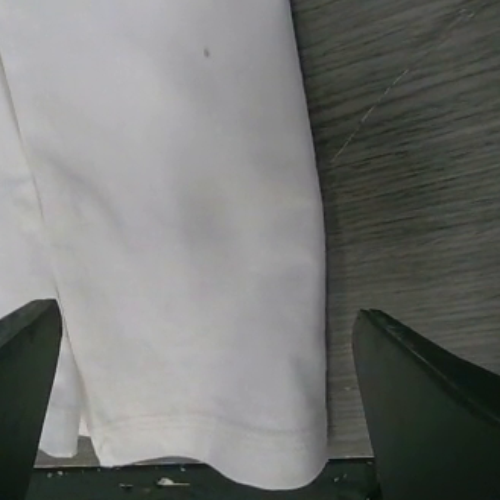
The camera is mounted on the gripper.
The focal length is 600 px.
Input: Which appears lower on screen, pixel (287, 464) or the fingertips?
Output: Pixel (287, 464).
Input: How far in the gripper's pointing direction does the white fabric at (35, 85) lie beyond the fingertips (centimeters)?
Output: 10.7
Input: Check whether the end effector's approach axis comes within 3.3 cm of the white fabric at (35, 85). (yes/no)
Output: No.
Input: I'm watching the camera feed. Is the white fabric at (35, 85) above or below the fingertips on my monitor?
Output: Above.
